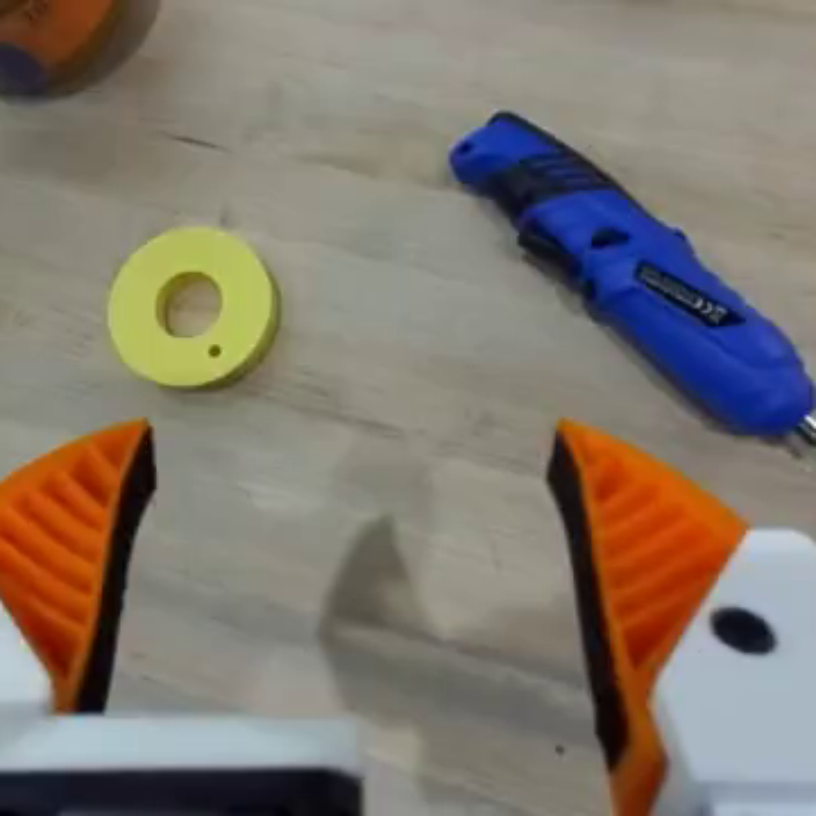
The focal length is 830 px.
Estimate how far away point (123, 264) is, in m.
0.466
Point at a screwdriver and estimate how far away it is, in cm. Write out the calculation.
Location: (638, 268)
Edge pixels: (614, 331), (693, 249)
Size in pixels = √((693 − 614)² + (331 − 249)²) = 114 px
True size ≈ 5.2 cm
Distance from the camera = focal length × true size ÷ size in pixels = 830 × 5.2 ÷ 114 = 37.9 cm
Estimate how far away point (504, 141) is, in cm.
41.0
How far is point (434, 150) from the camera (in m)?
0.453
